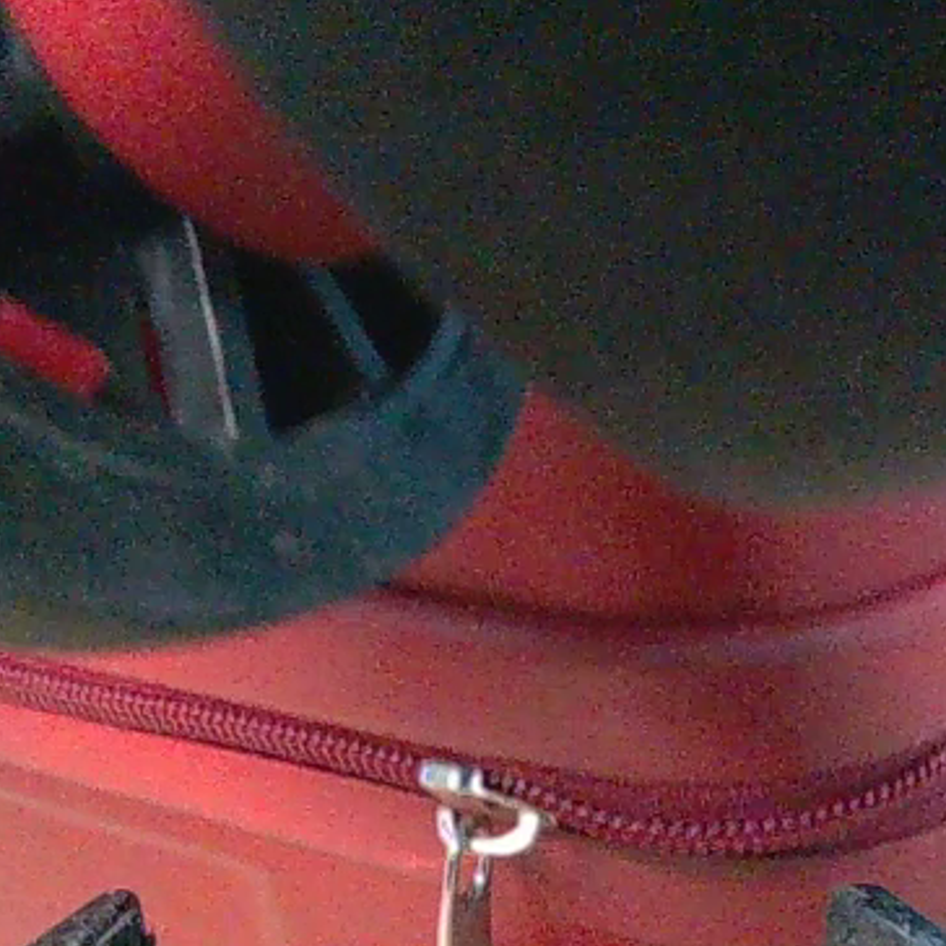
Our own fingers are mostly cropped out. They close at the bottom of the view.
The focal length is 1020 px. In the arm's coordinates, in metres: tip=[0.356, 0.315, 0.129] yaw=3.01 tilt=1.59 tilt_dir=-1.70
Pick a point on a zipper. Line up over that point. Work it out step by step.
Zipper: at (690, 819)
Where the gripper would land: (489, 941)
Offset right in the image ~ 0.021 m
Offset up in the image ~ 0.014 m
Image right, in the arm's axes = (cos(yaw), sin(yaw)) = (cos(3.01), sin(3.01)) = (-0.991, 0.131)
Image up, in the arm's axes = (-sin(yaw), cos(yaw)) = (-0.131, -0.991)
Move = offset right * image right + offset up * image up = 0.021 * (-0.991, 0.131) + 0.014 * (-0.131, -0.991) = (-0.023, -0.011) m
Target = tip + move = (0.356, 0.315) + (-0.023, -0.011) = (0.333, 0.304) m
Length of the move = sqrt((-0.023)**2 + (-0.011)**2) = 0.025 m
Lined up before the move (within 0.02 m)? 0.025 >= 0.02, so no
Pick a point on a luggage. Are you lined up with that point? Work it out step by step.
Luggage: at (528, 806)
Where the gripper would land: (489, 941)
Offset right in the image ~ 0.005 m
Offset up in the image ~ 0.019 m
Image right, in the arm's axes = (cos(yaw), sin(yaw)) = (cos(3.01), sin(3.01)) = (-0.991, 0.131)
Image up, in the arm's axes = (-sin(yaw), cos(yaw)) = (-0.131, -0.991)
Move = offset right * image right + offset up * image up = 0.005 * (-0.991, 0.131) + 0.019 * (-0.131, -0.991) = (-0.007, -0.018) m
Target = tip + move = (0.356, 0.315) + (-0.007, -0.018) = (0.349, 0.297) m
Length of the move = sqrt((-0.007)**2 + (-0.018)**2) = 0.019 m
Lined up (within 0.02 m)? 0.019 < 0.02, so yes
